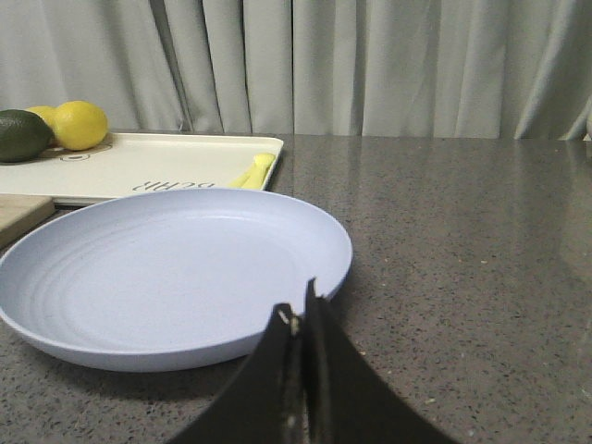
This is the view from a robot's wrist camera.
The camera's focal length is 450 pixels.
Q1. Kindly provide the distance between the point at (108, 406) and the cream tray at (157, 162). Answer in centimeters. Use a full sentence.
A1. The cream tray at (157, 162) lies at a distance from the point at (108, 406) of about 41.6 cm.

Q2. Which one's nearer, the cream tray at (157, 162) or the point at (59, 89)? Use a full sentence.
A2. Of the cream tray at (157, 162) and the point at (59, 89), the camera is closer to the cream tray at (157, 162).

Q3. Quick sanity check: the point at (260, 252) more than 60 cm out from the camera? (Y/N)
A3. N

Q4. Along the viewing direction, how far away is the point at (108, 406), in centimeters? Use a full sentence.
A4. The scene depth at the point at (108, 406) is 22.0 cm.

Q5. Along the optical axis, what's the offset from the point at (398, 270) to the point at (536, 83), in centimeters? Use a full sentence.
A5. Taking the point at (398, 270) as the reference, the point at (536, 83) is farther away by 34.4 cm.

